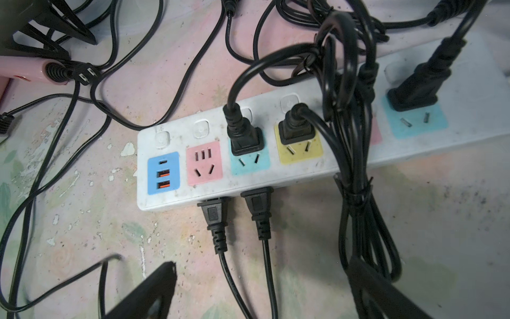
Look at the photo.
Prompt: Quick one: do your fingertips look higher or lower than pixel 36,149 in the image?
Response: lower

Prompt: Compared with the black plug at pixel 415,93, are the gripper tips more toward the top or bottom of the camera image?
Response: bottom

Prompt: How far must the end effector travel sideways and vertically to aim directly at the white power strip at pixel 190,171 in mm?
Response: 61 millimetres left, 10 millimetres up

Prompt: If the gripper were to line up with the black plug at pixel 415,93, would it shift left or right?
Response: right

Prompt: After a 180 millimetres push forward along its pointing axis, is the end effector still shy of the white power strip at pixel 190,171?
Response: no

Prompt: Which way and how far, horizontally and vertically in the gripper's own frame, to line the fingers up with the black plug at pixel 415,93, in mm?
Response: 105 millimetres right, 74 millimetres up

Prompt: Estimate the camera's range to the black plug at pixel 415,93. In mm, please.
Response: 120 millimetres

